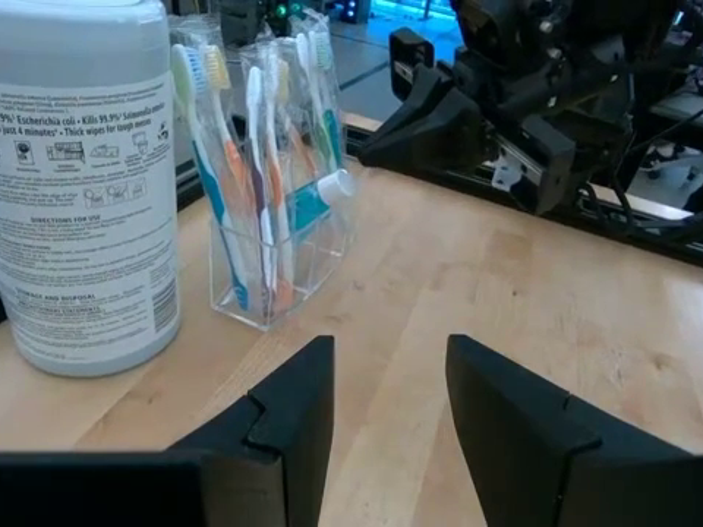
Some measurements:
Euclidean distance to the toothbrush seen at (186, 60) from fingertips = 0.220 metres
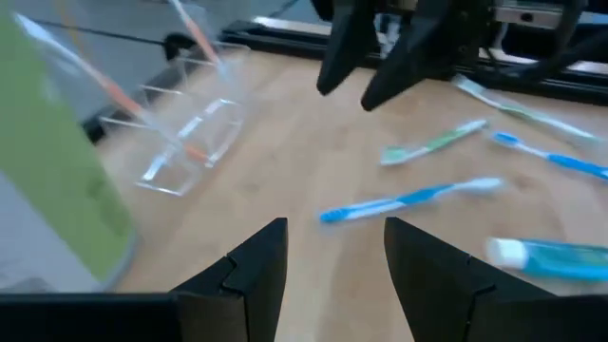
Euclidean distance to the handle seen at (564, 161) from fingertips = 0.368 metres
